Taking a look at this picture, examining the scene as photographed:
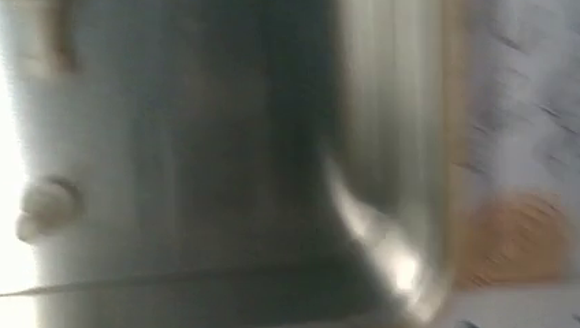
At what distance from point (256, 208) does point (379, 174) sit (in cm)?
3.7

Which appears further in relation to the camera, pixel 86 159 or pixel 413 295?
pixel 413 295

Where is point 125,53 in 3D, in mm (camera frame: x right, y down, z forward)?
(-44, -29, 154)

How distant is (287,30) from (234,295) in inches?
2.89

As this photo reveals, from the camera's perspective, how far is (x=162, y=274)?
0.169 metres

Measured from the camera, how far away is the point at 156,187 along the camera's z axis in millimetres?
163

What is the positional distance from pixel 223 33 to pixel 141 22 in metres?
0.022

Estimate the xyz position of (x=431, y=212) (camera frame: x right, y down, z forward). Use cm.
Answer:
(4.1, 1.5, 18.0)

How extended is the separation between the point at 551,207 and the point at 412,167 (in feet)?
0.150

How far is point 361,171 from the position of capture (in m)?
0.171

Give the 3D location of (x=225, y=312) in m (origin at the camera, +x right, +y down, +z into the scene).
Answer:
(-0.017, 0.039, 0.152)

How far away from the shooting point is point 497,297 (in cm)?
18.8

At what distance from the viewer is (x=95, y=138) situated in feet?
0.518

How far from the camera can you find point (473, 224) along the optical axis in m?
0.183

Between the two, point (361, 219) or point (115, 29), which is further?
point (361, 219)

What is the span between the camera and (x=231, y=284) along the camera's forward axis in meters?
0.169

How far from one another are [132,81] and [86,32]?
1.7cm

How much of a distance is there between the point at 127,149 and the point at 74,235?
3.0cm

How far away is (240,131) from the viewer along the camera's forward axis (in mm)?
163

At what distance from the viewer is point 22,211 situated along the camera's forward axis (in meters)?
0.159

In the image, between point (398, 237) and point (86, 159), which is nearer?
point (86, 159)
